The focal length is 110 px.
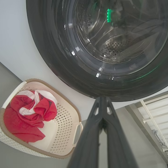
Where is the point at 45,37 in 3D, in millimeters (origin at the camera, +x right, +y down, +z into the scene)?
(-130, -160, 408)

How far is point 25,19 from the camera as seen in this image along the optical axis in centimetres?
40.8

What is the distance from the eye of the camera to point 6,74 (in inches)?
19.41

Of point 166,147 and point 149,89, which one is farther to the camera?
point 166,147

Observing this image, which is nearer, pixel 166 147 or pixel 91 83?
pixel 91 83

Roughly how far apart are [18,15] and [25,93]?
0.270 meters

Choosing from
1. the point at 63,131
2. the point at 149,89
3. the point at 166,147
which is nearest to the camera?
the point at 149,89

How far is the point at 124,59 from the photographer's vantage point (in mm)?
407

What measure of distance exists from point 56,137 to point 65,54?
1.203 feet

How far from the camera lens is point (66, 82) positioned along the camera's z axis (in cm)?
45.4

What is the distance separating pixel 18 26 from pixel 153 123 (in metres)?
1.751

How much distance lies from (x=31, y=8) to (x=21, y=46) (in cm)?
15.4

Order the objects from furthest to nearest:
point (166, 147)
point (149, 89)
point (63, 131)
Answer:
point (166, 147), point (63, 131), point (149, 89)

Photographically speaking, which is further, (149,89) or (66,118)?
(66,118)

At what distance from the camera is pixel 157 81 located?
13.59 inches

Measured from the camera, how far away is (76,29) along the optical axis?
1.348 feet

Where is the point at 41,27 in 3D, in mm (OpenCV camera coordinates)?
(-141, -188, 393)

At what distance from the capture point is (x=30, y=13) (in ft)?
1.255

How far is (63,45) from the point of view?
417 millimetres

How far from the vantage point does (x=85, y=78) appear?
433 mm

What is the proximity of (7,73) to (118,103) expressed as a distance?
18.33 inches

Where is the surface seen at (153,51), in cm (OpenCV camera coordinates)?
(22.7, -10.8, 34.2)

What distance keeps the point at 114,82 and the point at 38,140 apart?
0.351m
